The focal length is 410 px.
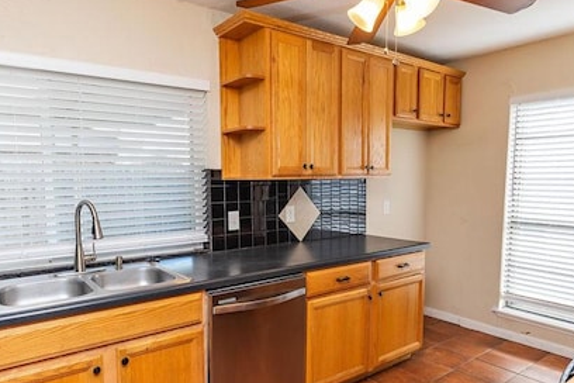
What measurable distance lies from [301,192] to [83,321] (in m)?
1.86

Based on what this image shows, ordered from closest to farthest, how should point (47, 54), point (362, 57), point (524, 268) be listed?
point (47, 54)
point (362, 57)
point (524, 268)

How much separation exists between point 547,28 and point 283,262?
2485 mm

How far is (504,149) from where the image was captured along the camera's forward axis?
3.54 metres

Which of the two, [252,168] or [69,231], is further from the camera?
[252,168]

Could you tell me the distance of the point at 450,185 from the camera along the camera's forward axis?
12.8 ft

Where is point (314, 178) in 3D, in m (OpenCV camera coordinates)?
(0.17, -0.08, 2.70)

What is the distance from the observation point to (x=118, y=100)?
226 cm

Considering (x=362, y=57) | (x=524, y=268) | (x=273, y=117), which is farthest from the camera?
(x=524, y=268)

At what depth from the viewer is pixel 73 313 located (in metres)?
1.50

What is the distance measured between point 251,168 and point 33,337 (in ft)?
4.99

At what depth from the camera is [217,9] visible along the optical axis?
261 cm

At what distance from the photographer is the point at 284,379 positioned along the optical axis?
218 centimetres

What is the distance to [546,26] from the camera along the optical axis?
3023mm

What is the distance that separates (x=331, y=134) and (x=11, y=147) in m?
1.82

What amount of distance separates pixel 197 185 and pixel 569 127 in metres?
2.76

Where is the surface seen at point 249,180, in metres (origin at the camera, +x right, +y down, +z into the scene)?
(-0.26, -0.07, 2.79)

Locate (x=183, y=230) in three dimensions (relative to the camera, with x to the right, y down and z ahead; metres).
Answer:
(-0.66, 0.25, 2.53)

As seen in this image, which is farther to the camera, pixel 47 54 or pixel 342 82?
pixel 342 82

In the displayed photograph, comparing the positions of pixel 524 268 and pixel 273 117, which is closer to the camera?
pixel 273 117

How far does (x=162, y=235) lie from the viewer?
242 centimetres

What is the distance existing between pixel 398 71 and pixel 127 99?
80.2 inches

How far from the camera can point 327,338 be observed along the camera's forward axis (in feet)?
7.90
